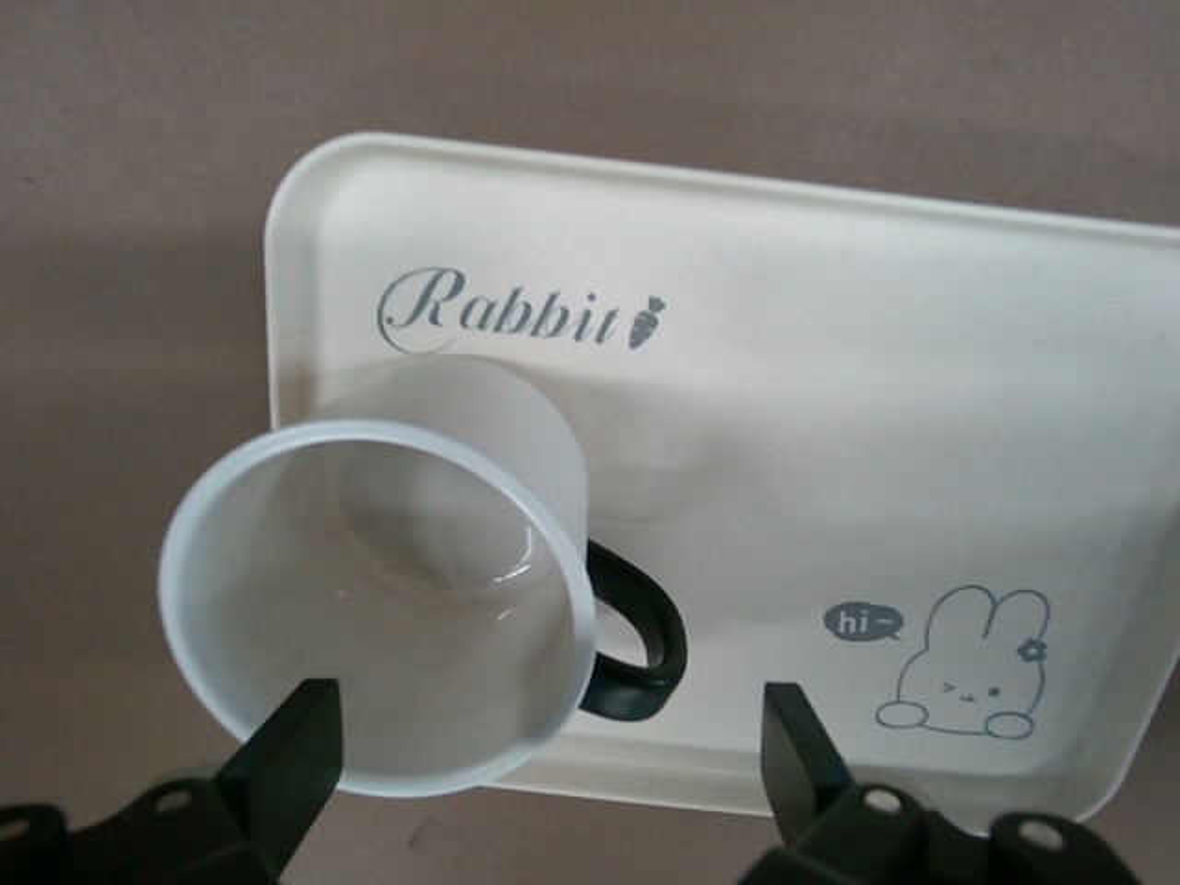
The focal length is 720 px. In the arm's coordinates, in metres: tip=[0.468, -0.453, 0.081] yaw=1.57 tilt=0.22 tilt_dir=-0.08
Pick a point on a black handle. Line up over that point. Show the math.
Black handle: at (629, 692)
Spot straight below the gripper: (551, 720)
Error right in the image: about 0.018 m
Error up in the image: about -0.003 m
Image right, in the arm's axes = (cos(yaw), sin(yaw)) = (cos(1.57), sin(1.57)) = (0.001, 1.000)
Image up, in the arm's axes = (-sin(yaw), cos(yaw)) = (-1.000, 0.001)
Move = error right * image right + error up * image up = 0.018 * (0.001, 1.000) + (-0.003) * (-1.000, 0.001) = (0.003, 0.018) m
New position = tip + move = (0.468, -0.453) + (0.003, 0.018) = (0.471, -0.435) m
Length of the move = sqrt(0.003^2 + 0.018^2) = 0.018 m
Already lined up (within 0.02 m)? 0.018 < 0.02, so yes
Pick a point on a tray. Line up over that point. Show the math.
Tray: at (874, 423)
Spot straight below the gripper: (551, 720)
Error right in the image: about 0.097 m
Error up in the image: about 0.048 m
Image right, in the arm's axes = (cos(yaw), sin(yaw)) = (cos(1.57), sin(1.57)) = (0.001, 1.000)
Image up, in the arm's axes = (-sin(yaw), cos(yaw)) = (-1.000, 0.001)
Move = error right * image right + error up * image up = 0.097 * (0.001, 1.000) + 0.048 * (-1.000, 0.001) = (-0.048, 0.097) m
New position = tip + move = (0.468, -0.453) + (-0.048, 0.097) = (0.420, -0.356) m
Length of the move = sqrt((-0.048)^2 + 0.097^2) = 0.108 m
Already lined up (within 0.02 m)? 0.108 >= 0.02, so no
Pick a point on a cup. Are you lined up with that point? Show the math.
Cup: at (391, 544)
Spot straight below the gripper: (551, 720)
Error right in the image: about -0.059 m
Error up in the image: about 0.008 m
Image right, in the arm's axes = (cos(yaw), sin(yaw)) = (cos(1.57), sin(1.57)) = (0.001, 1.000)
Image up, in the arm's axes = (-sin(yaw), cos(yaw)) = (-1.000, 0.001)
Move = error right * image right + error up * image up = -0.059 * (0.001, 1.000) + 0.008 * (-1.000, 0.001) = (-0.008, -0.059) m
New position = tip + move = (0.468, -0.453) + (-0.008, -0.059) = (0.460, -0.512) m
Length of the move = sqrt((-0.008)^2 + (-0.059)^2) = 0.060 m
Lined up (within 0.02 m)? 0.060 >= 0.02, so no
